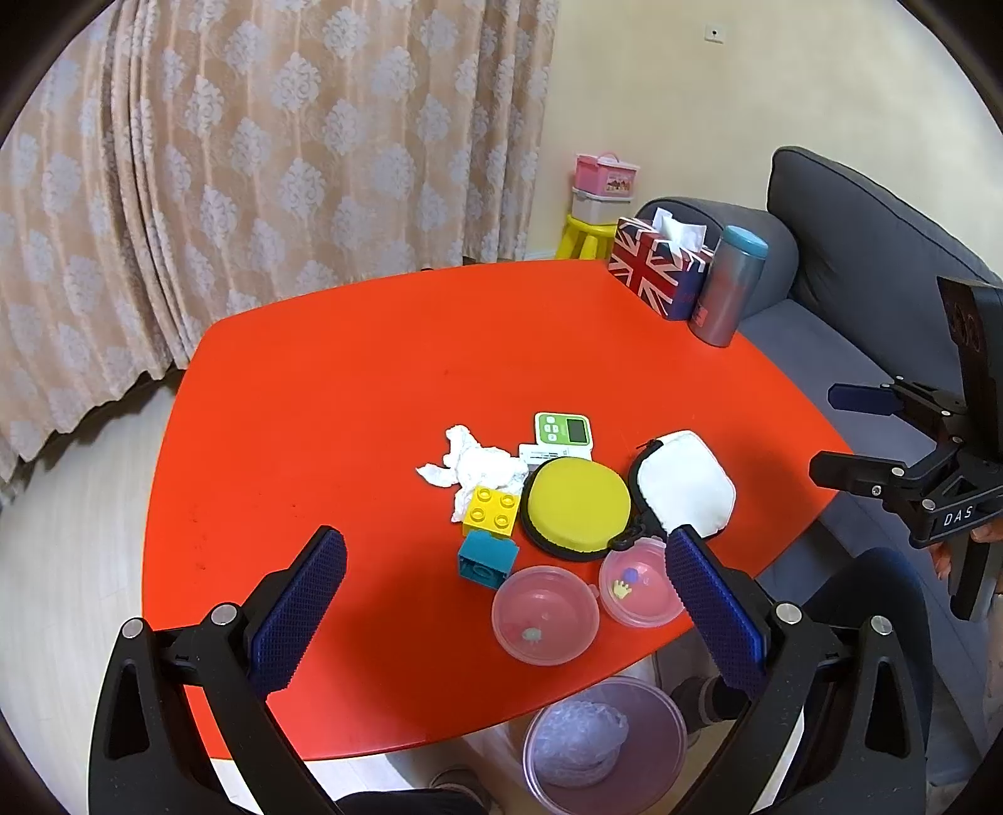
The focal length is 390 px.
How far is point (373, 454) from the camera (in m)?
0.292
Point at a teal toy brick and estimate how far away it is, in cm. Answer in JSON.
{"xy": [486, 558], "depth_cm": 20.9}
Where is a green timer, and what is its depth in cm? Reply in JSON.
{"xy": [555, 428], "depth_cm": 31.9}
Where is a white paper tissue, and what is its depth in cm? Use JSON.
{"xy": [471, 465], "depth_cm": 27.3}
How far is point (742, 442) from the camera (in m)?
0.337
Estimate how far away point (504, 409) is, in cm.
34.0
